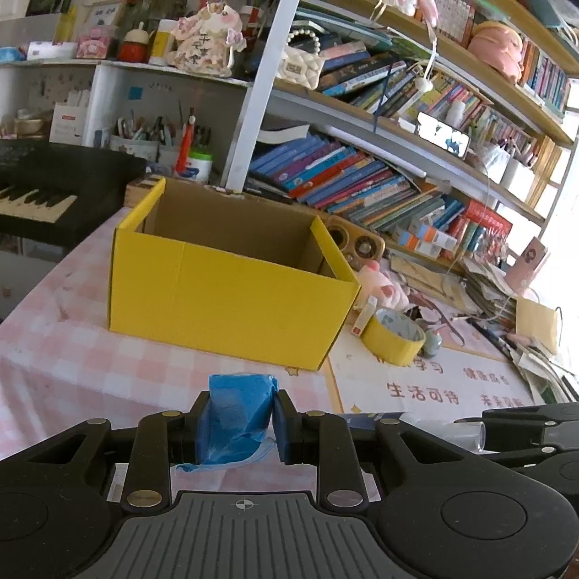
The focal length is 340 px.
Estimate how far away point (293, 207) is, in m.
0.817
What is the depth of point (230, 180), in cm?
74.4
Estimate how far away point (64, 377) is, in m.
0.279
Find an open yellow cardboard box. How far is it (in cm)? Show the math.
Pixel: (226, 293)
Edges: (112, 249), (354, 301)
Span in the image = √((354 - 112)² + (301 - 249)²) = 248 px
Actual span ≈ 23.7 cm
Distance = focal length × actual span / span in the image = 340 × 23.7 / 248 = 32.5 cm
